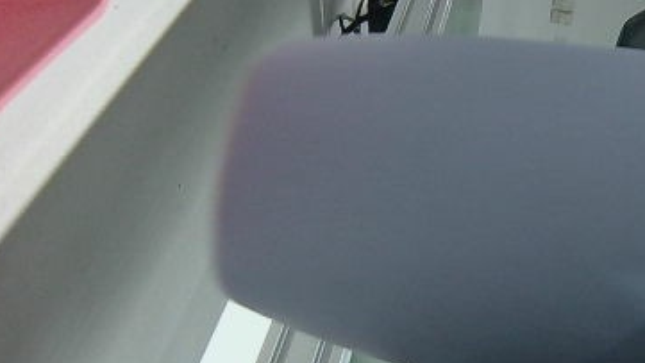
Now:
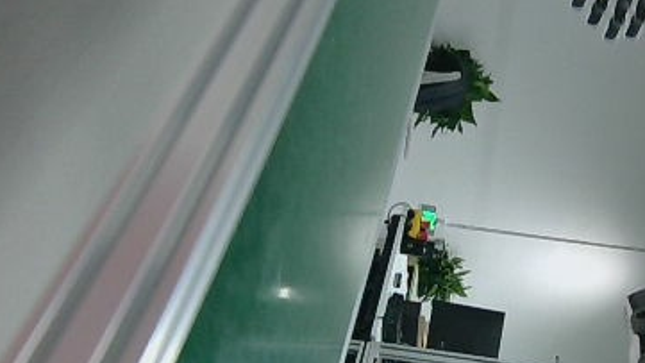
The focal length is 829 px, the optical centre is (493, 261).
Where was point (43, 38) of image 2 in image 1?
[48, 342]
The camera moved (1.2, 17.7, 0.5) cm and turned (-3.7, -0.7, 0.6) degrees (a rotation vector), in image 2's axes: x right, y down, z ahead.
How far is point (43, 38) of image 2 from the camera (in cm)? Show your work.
Match in image 1: (48, 342)
Lens distortion: small
Corrected for the turn = (48, 342) rotated by (3.7, 0.7, -0.6) degrees = (63, 292)
Parallax in y = 292 − 38 = 254 px
Pixels from centre = 292 − 261 = 31 px
Depth = (focal length × move down − pixels from centre × move ahead) ÷ parallax = (829 × 17.7 − 31 × 0.5) ÷ 254 = (14673.3 − 15.5) ÷ 254 = 14657.8 ÷ 254 = 57.7 cm
